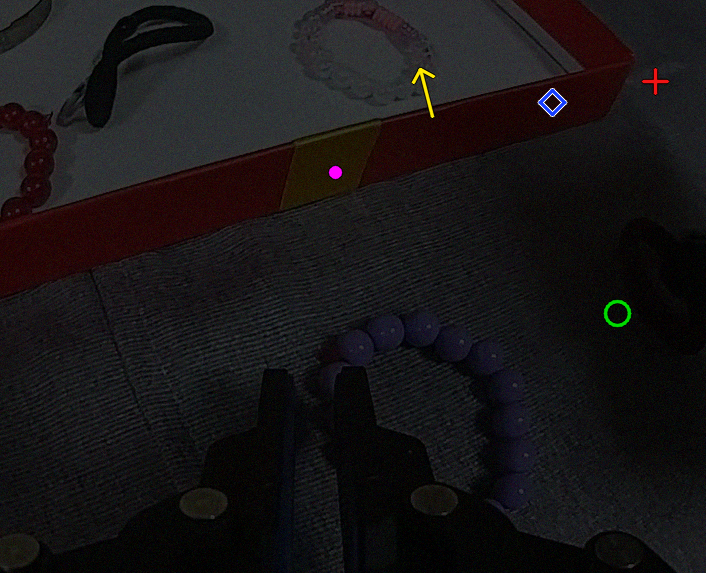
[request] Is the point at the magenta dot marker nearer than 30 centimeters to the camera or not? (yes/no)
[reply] Yes.
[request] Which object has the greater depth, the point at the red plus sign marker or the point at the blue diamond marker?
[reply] The point at the red plus sign marker.
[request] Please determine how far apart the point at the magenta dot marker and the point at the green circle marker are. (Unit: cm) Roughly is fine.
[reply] Around 10 centimeters.
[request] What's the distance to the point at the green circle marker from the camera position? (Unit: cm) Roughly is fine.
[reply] Around 18 centimeters.
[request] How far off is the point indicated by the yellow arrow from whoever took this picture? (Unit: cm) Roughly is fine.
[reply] Around 21 centimeters.
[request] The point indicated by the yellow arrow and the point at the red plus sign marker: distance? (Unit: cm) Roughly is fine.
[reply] Around 13 centimeters.
